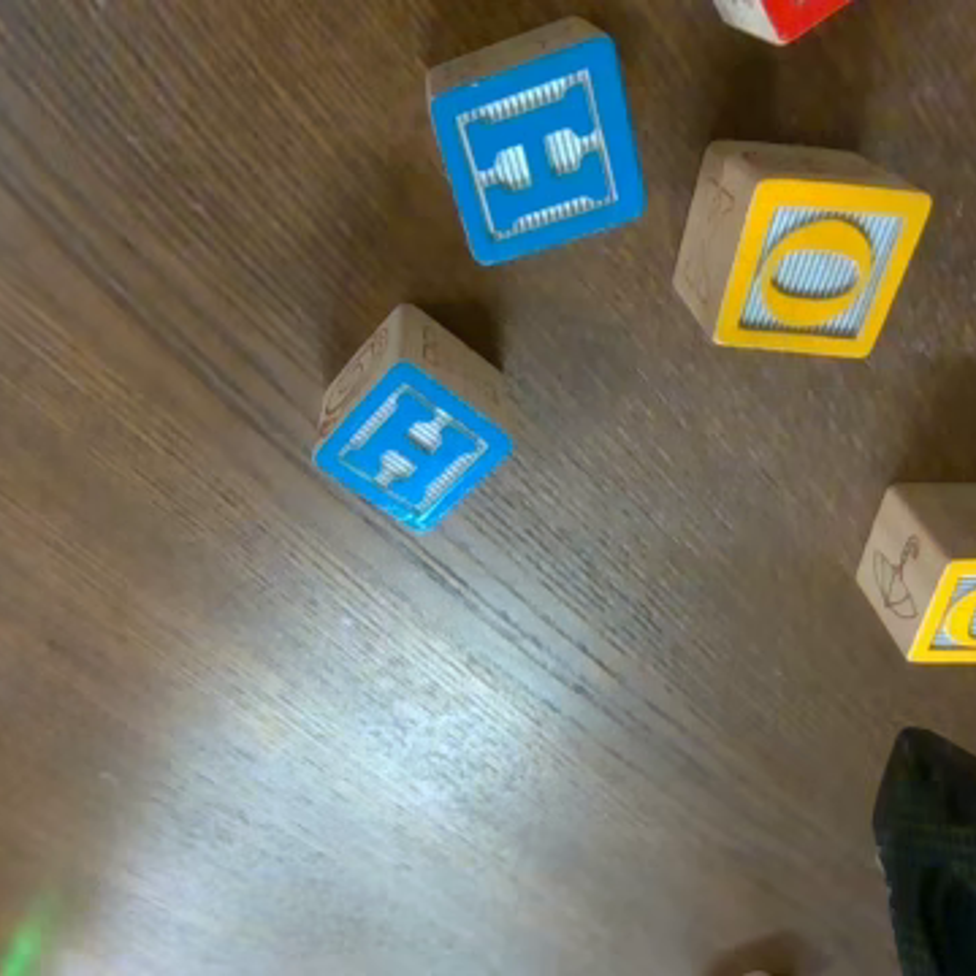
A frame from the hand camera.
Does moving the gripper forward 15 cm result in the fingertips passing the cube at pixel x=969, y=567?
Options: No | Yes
Yes
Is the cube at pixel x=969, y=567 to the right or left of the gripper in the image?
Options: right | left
right
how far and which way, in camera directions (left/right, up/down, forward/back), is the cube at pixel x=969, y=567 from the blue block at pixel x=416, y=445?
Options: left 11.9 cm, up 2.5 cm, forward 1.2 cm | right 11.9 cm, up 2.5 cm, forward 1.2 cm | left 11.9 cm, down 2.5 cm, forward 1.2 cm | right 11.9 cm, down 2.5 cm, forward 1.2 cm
right 11.9 cm, down 2.5 cm, forward 1.2 cm
